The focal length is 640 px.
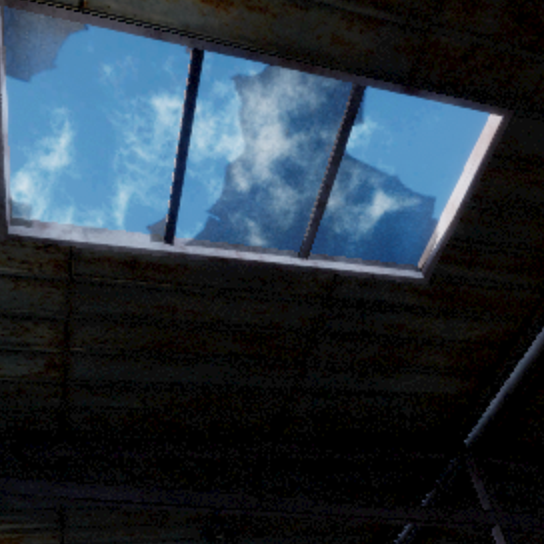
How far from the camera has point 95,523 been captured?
29.5ft

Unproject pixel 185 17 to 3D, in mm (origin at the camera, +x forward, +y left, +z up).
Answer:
(5440, 647, 1831)

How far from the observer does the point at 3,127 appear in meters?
5.60

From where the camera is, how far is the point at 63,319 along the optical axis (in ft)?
22.3

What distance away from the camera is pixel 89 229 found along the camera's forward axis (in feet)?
21.3

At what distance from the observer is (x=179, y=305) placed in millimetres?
6981

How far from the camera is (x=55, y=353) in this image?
23.1 feet

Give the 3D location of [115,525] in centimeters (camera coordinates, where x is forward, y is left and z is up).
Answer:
(910, 236, -384)

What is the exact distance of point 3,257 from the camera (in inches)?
247

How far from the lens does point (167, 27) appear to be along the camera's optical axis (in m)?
5.45

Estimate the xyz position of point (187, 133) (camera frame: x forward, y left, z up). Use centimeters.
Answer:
(602, 73, 111)

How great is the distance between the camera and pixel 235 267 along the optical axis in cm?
684
